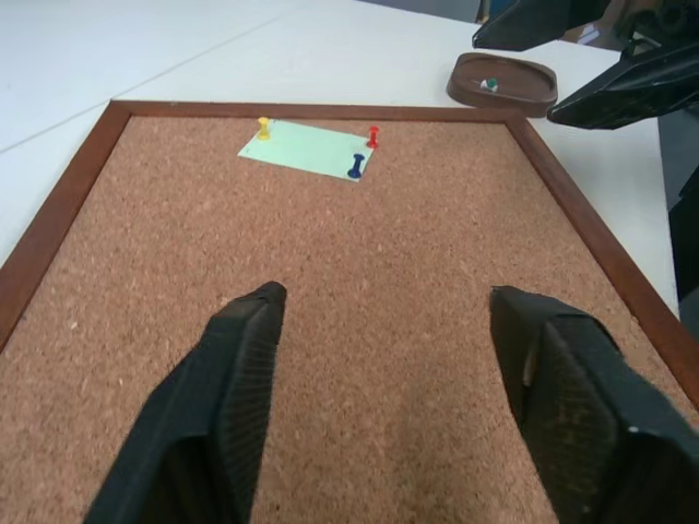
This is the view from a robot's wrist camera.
[request] Given the tray at pixel (505, 82) and the point at (55, 440), return the one farther from the camera.
[reply] the tray at pixel (505, 82)
[request] At what distance from the camera does the point at (190, 271) appear?
[reply] roughly 19.3 cm
[request] From the viewpoint of this shot, is the point at (229, 503) under 3 cm away? Return a boolean.
[reply] false
[request] So how far away from us is the point at (103, 378) in this picture?
[reply] roughly 15.5 cm
[request] How far away from the viewer does the point at (602, 187) sit?
[reply] roughly 26.8 cm
[request] Is distance camera to the point at (528, 31) smaller than 10 cm? Return a boolean.
[reply] false
[request] What is the depth value of the point at (37, 128)?
[reply] roughly 29.0 cm
